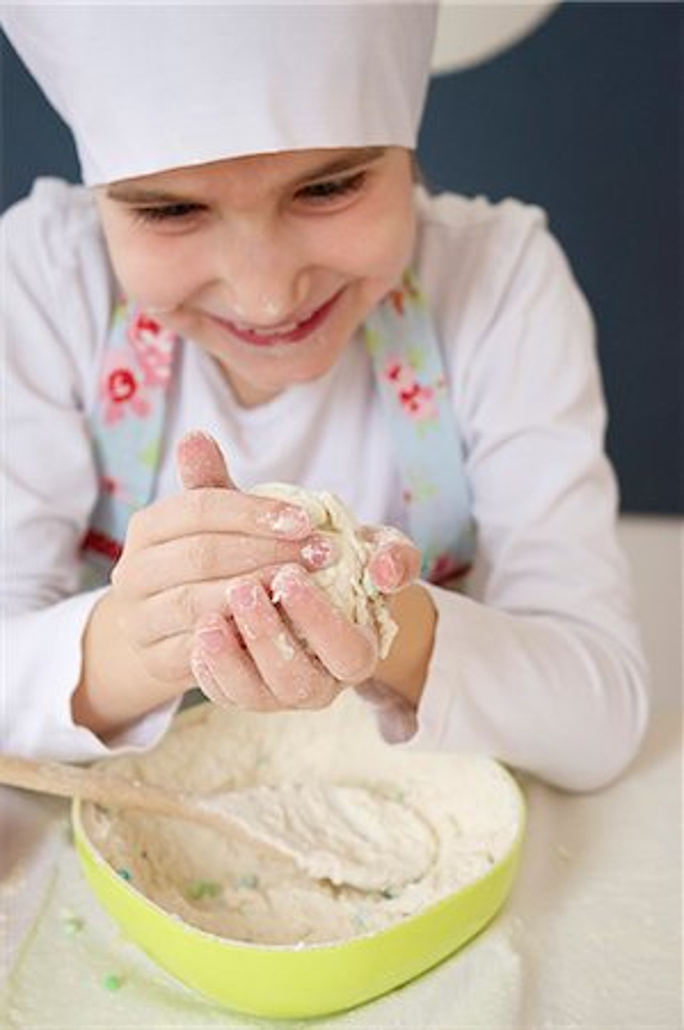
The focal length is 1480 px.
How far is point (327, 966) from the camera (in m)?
0.657
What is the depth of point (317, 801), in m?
0.771
